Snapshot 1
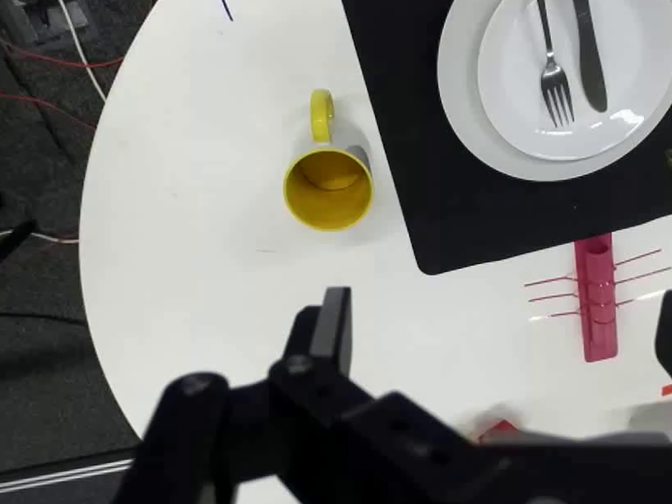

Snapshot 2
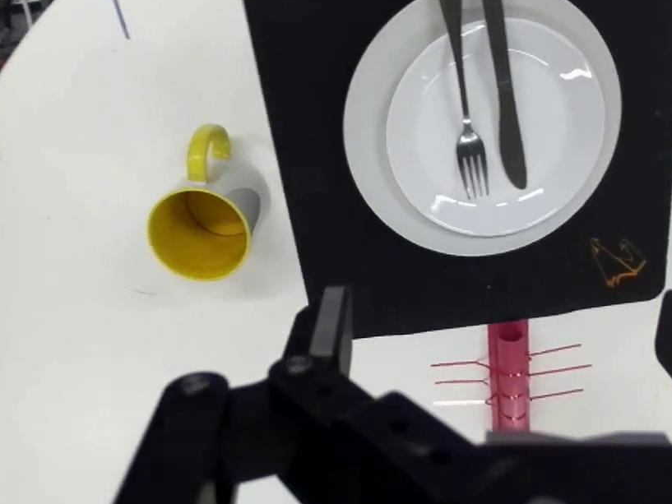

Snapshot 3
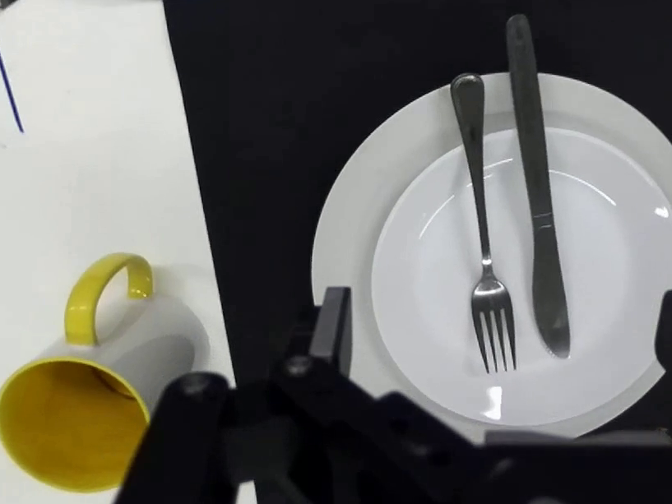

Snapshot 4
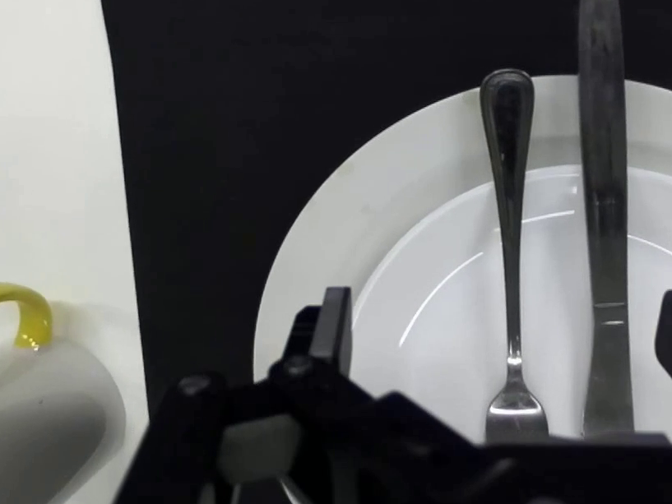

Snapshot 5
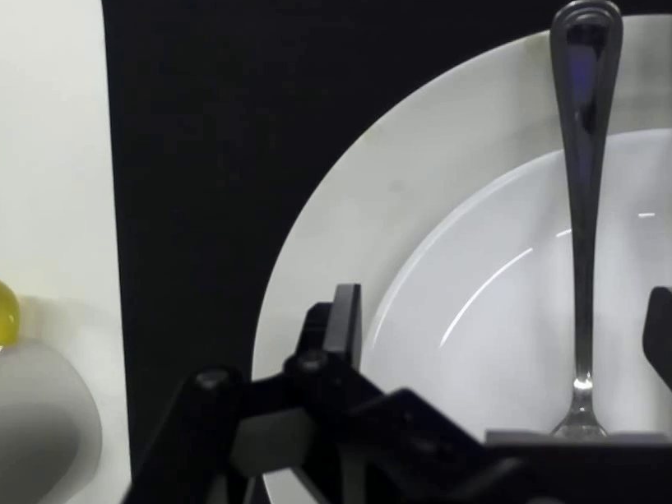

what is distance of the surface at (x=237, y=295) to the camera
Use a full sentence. Seen from the camera, the surface at (x=237, y=295) lies at a depth of 24.3cm.
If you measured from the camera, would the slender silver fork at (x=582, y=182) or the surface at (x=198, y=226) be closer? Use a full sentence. When the slender silver fork at (x=582, y=182) and the surface at (x=198, y=226) are compared by distance to the camera, the closer is the slender silver fork at (x=582, y=182).
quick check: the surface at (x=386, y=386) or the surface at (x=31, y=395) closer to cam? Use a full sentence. Comparing how far the surface at (x=386, y=386) and the surface at (x=31, y=395) are from the camera, the nearer is the surface at (x=386, y=386).
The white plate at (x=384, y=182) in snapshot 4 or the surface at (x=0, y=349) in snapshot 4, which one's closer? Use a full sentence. Of the surface at (x=0, y=349) in snapshot 4 and the white plate at (x=384, y=182) in snapshot 4, the camera is closer to the white plate at (x=384, y=182) in snapshot 4.
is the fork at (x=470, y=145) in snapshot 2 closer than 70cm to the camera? Yep
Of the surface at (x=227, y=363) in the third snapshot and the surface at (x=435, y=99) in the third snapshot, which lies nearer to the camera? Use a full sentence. Looking at the surface at (x=227, y=363) in the third snapshot and the surface at (x=435, y=99) in the third snapshot, the camera sits closer to the surface at (x=435, y=99) in the third snapshot.
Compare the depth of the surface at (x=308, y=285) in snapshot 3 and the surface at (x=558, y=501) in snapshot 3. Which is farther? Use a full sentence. Comparing how far the surface at (x=308, y=285) in snapshot 3 and the surface at (x=558, y=501) in snapshot 3 are from the camera, the farther is the surface at (x=308, y=285) in snapshot 3.
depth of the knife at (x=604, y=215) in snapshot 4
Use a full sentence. Looking through the camera, the knife at (x=604, y=215) in snapshot 4 is about 20.8cm away.
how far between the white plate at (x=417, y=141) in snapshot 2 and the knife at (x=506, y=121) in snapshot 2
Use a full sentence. The white plate at (x=417, y=141) in snapshot 2 and the knife at (x=506, y=121) in snapshot 2 are 7.7cm apart.
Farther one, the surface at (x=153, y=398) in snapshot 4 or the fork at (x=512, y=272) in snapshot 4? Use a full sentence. Of the two, the surface at (x=153, y=398) in snapshot 4 and the fork at (x=512, y=272) in snapshot 4, the farther is the surface at (x=153, y=398) in snapshot 4.
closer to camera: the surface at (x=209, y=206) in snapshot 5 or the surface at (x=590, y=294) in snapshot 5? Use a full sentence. Comparing the surface at (x=209, y=206) in snapshot 5 with the surface at (x=590, y=294) in snapshot 5, the nearer to the camera is the surface at (x=590, y=294) in snapshot 5.
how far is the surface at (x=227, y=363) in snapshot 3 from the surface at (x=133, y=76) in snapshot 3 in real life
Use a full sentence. A string stretched from the surface at (x=133, y=76) in snapshot 3 to the surface at (x=227, y=363) in snapshot 3 would measure 19.3cm.
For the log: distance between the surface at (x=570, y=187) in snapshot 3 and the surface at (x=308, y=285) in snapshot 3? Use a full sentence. The surface at (x=308, y=285) in snapshot 3 lies at a distance from the surface at (x=570, y=187) in snapshot 3 of about 17.5cm.
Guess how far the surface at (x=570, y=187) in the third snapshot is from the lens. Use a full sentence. Relative to the camera, the surface at (x=570, y=187) in the third snapshot sits at a depth of 34.3cm.
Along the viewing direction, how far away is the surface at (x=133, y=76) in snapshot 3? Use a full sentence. Seen from the camera, the surface at (x=133, y=76) in snapshot 3 lies at a depth of 37.2cm.
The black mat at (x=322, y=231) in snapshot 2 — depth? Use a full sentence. Looking through the camera, the black mat at (x=322, y=231) in snapshot 2 is about 57.8cm away.
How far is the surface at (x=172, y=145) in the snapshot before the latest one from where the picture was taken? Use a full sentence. Measured from the camera, the surface at (x=172, y=145) in the snapshot before the latest one is 27.9cm away.
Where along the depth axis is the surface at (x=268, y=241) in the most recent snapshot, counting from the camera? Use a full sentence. The camera sees the surface at (x=268, y=241) in the most recent snapshot at a depth of 23.5cm.
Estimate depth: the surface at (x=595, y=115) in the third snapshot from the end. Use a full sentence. The picture puts the surface at (x=595, y=115) in the third snapshot from the end at a depth of 32.3cm.
